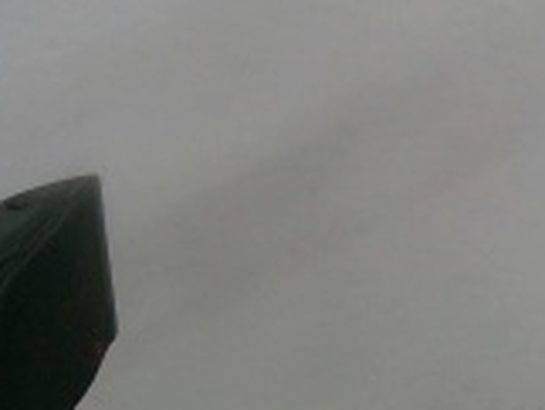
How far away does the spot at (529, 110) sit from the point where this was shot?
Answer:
The depth is 20.8 cm.
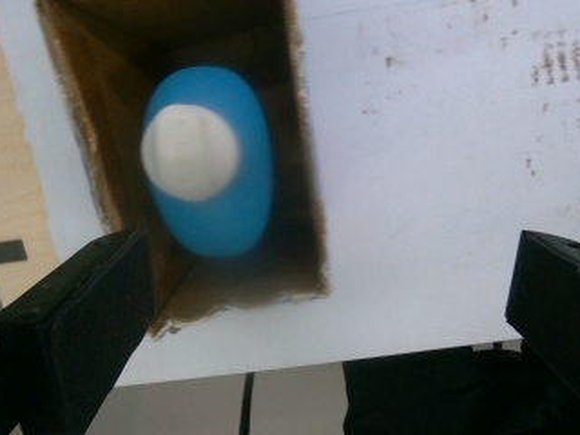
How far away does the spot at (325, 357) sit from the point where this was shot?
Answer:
The depth is 37.0 cm.
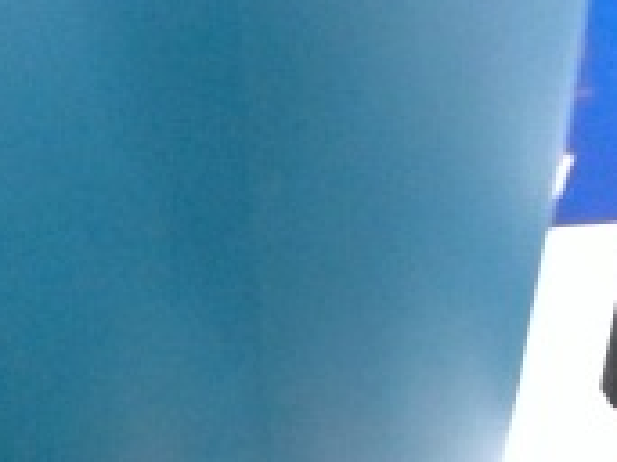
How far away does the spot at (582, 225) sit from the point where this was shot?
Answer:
The depth is 35.6 cm.
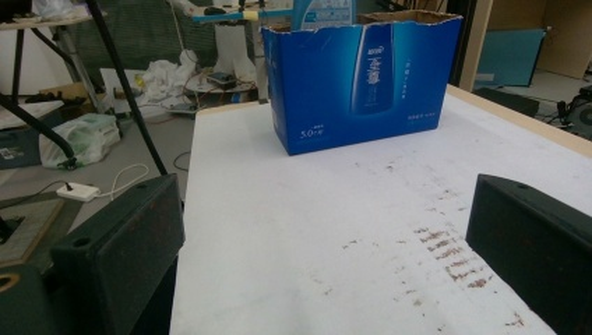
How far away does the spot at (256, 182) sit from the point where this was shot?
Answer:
The depth is 38.6 cm.
